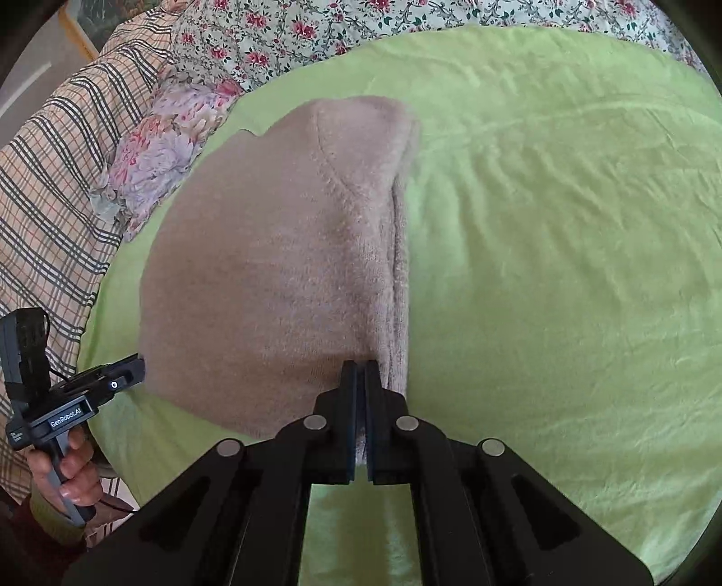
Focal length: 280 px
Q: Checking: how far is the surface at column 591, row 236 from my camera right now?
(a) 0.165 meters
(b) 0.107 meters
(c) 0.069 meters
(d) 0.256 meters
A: (b) 0.107 meters
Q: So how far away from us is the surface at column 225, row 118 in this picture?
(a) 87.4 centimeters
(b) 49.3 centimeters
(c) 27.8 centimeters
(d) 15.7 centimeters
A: (b) 49.3 centimeters
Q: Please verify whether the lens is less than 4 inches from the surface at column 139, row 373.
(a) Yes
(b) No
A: (b) No
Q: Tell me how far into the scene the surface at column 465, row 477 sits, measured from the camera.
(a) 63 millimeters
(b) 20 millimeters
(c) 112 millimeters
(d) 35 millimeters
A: (a) 63 millimeters
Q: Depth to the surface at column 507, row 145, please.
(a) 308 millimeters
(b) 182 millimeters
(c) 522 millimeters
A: (b) 182 millimeters
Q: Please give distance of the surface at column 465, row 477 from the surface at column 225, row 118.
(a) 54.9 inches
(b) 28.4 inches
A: (b) 28.4 inches
